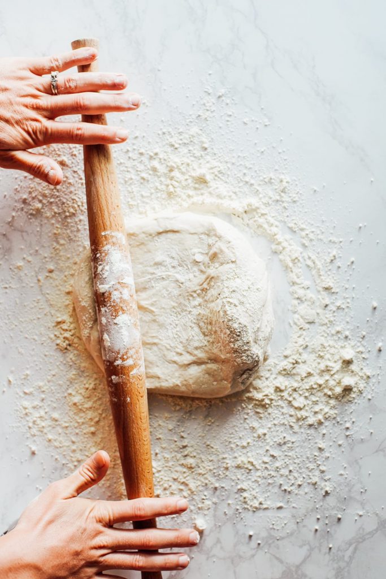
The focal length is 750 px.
Hey, how wide's the pizza dough located at (191, 305)?
Approx. 16.0 cm.
Guess how far the pizza dough located at (191, 305) is from the lens.
Approx. 61.5 cm.
